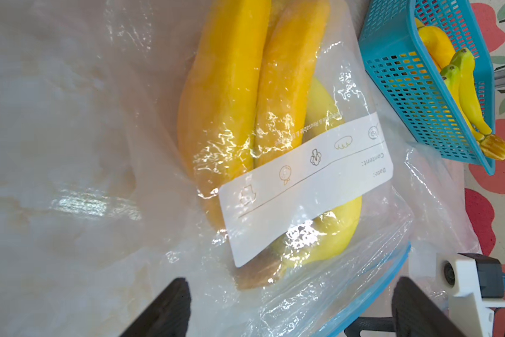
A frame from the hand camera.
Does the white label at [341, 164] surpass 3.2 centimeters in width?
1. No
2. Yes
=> 2.
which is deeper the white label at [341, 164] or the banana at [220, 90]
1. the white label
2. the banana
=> 1.
